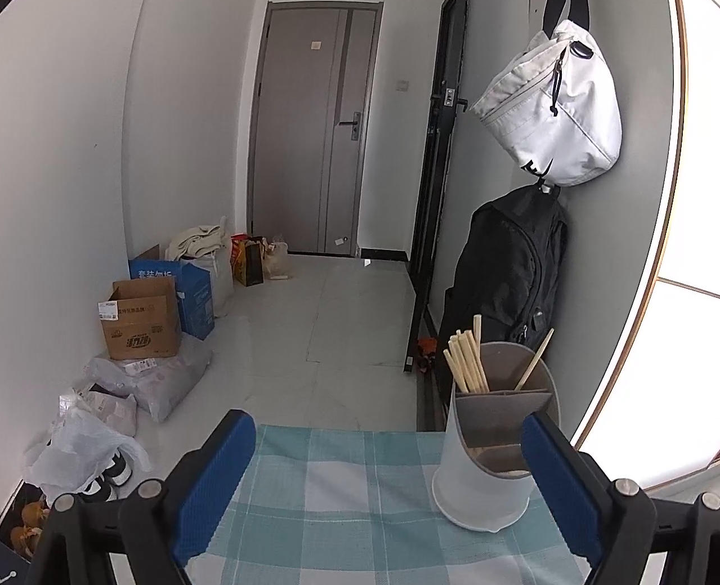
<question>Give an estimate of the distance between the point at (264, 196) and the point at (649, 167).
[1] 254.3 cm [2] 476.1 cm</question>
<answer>1</answer>
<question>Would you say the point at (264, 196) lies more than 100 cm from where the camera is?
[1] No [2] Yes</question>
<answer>2</answer>
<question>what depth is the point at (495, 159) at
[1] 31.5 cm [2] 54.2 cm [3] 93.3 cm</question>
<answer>3</answer>
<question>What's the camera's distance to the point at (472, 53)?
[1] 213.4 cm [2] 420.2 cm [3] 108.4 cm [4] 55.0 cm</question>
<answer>3</answer>
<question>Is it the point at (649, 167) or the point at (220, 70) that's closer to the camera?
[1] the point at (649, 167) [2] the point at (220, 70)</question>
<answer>1</answer>
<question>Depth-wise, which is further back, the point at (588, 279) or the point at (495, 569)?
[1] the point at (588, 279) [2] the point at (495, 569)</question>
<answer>1</answer>
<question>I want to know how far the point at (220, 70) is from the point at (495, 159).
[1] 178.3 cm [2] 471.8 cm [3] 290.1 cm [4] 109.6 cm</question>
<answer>1</answer>
